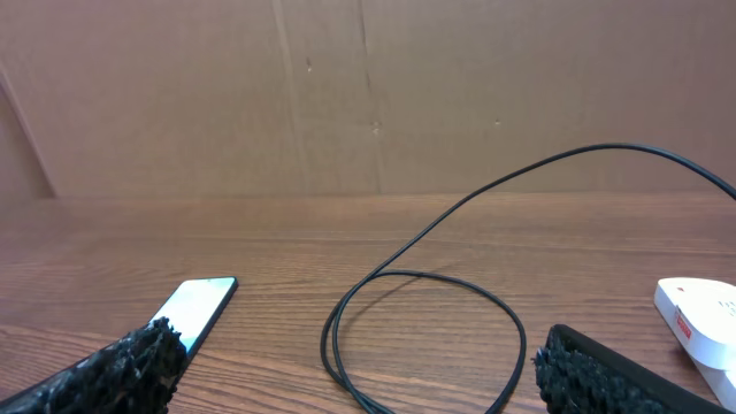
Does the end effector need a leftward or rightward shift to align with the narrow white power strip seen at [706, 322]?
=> right
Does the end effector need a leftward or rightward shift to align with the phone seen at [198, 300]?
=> left
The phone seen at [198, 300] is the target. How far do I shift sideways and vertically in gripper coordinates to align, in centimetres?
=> left 19.5, down 20.9
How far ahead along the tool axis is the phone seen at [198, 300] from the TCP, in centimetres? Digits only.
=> 27.3
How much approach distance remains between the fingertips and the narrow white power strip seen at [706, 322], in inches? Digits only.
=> 5.2
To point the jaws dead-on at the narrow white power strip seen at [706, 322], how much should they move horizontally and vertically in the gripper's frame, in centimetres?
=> right 23.7, down 11.0
